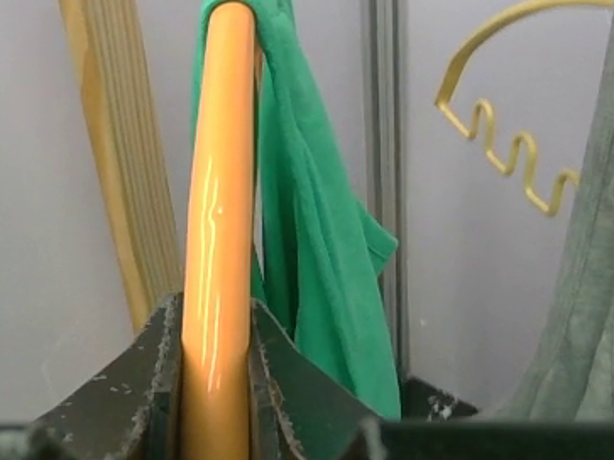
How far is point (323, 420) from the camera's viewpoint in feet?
0.265

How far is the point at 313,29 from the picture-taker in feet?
1.953

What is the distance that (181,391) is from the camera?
103 millimetres

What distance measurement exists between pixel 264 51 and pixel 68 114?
310 millimetres

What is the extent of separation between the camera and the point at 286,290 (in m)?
0.197

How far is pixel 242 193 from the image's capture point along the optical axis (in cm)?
12.5

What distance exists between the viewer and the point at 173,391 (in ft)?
0.305

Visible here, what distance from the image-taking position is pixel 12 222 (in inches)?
16.91

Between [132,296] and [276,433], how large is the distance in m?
0.330

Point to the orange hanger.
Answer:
(219, 169)

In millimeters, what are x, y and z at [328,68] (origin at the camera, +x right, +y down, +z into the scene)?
(19, -150, 623)

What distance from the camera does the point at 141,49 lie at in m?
0.358

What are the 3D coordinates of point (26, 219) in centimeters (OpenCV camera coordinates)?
(-19.3, -0.8, 43.6)

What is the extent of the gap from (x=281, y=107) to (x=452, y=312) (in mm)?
611

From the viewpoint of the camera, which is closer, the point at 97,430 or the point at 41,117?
the point at 97,430

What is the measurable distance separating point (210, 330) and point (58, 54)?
1.217 feet

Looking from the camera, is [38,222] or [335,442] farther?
[38,222]

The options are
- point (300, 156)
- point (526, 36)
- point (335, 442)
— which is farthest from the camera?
point (526, 36)
